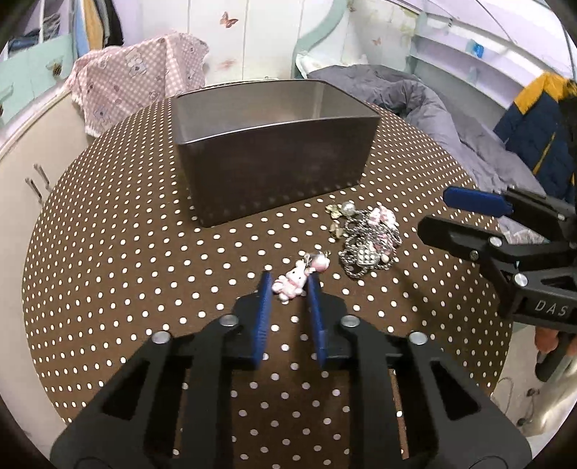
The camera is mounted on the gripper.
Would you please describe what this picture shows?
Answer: A black gripper reaches over a brown dotted table towards a small pink and white item, with a tangle of jewellery-like pieces and a dark open box nearby.
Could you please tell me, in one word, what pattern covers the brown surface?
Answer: Dots
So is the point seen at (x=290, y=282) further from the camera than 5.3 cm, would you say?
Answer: yes
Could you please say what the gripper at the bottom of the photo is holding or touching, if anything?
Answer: A small pink and white item
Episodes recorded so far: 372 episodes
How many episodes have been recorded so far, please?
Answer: 372 episodes
